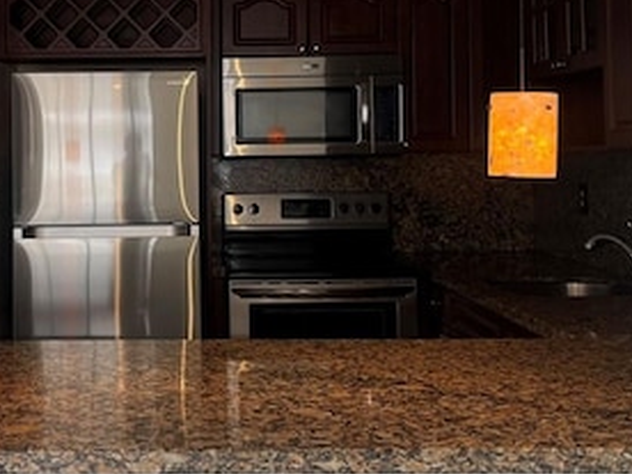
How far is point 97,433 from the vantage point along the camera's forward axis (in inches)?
58.7

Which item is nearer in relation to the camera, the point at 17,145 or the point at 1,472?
the point at 1,472

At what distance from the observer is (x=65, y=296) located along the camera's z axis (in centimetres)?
382

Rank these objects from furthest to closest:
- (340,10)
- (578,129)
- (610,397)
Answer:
1. (340,10)
2. (578,129)
3. (610,397)

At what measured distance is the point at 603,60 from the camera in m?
3.13

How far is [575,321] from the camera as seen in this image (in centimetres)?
273

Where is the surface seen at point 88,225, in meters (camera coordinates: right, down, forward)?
(-0.87, -0.04, 3.80)

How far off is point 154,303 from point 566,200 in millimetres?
1746

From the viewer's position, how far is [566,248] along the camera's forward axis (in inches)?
172

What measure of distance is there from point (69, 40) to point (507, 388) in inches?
107

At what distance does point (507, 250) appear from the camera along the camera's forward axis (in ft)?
15.2

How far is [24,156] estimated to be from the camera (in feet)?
12.3

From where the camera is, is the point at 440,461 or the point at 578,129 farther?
the point at 578,129

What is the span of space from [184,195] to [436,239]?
1.28 meters

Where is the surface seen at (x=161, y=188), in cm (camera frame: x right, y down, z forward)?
(-59, -18, 384)

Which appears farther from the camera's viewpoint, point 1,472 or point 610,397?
point 610,397

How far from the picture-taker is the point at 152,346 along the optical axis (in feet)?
7.13

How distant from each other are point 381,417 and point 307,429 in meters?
0.13

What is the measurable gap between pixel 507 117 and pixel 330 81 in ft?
7.86

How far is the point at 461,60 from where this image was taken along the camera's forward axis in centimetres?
427

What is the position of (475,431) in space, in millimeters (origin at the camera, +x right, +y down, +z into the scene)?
(223, 276, 1543)

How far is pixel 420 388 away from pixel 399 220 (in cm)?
279

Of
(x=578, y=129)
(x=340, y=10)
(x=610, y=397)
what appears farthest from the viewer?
(x=340, y=10)
